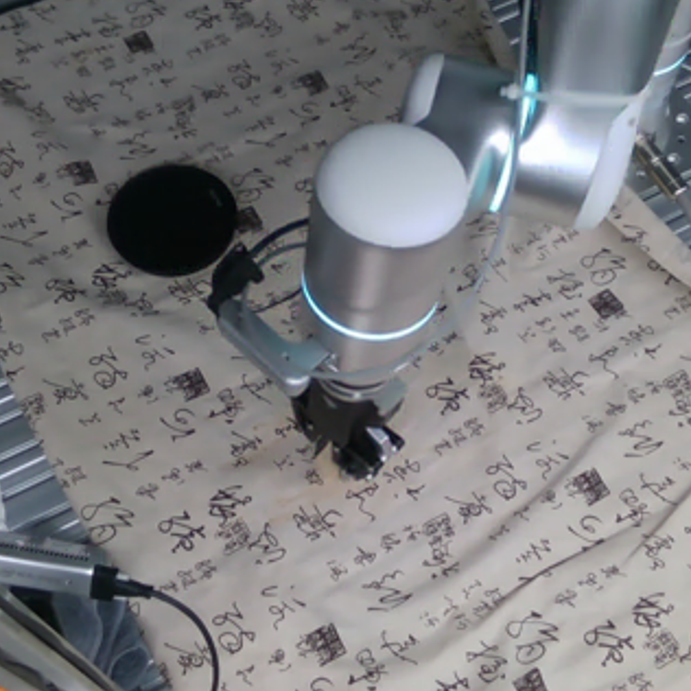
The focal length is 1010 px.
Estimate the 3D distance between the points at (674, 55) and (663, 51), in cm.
2.3
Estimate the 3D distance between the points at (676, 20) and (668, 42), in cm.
3.1
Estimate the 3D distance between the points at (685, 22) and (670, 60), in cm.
5.5
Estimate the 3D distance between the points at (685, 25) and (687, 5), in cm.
3.1
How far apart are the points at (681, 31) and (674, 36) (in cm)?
0.8
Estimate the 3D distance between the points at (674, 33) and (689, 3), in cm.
4.1
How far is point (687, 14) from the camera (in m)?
1.008
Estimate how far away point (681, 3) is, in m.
0.990
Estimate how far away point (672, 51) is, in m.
1.055
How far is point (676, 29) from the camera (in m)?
1.024
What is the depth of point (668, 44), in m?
1.042
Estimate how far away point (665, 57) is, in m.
1.061
